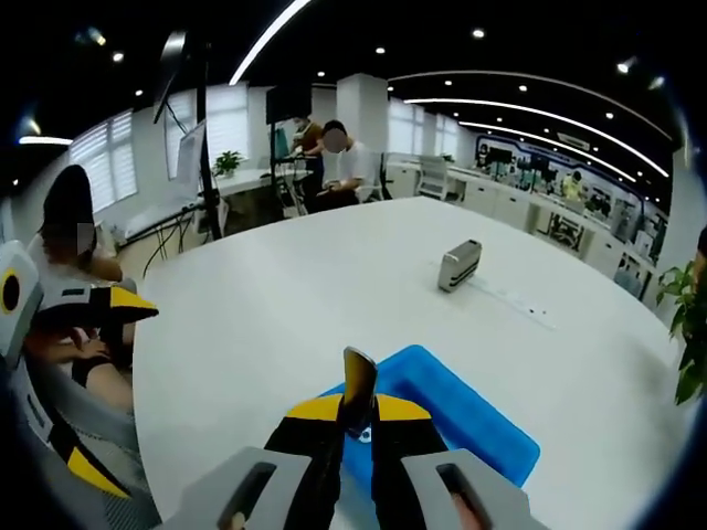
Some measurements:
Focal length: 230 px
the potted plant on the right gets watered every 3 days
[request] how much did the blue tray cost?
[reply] can't tell from the photo
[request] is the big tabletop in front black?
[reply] no, it's white.
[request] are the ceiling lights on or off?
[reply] the ceiling lights are on.
[request] How far does the camera sit from the surface at <249, 165>? Use m.
[reply] Roughly 3.53 m
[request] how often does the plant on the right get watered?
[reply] every 3 days
